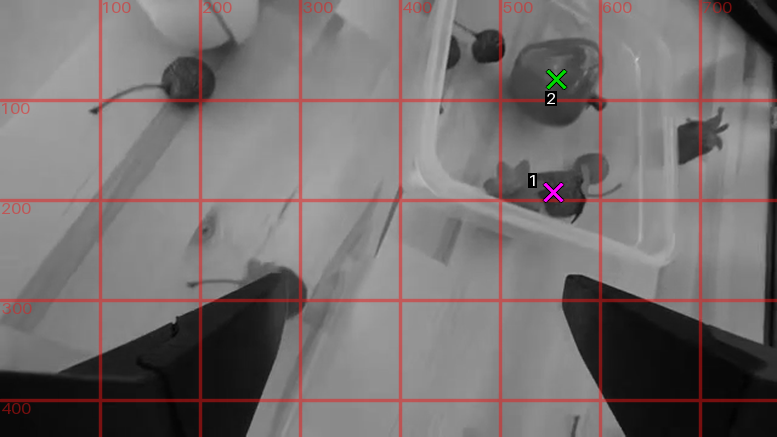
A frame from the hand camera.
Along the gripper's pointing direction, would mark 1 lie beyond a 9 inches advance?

nope

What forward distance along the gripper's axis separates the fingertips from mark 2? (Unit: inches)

roughly 6.6 inches

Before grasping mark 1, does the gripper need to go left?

nope

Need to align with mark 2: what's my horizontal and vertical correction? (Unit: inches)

right by 3.7 inches; up by 2.2 inches

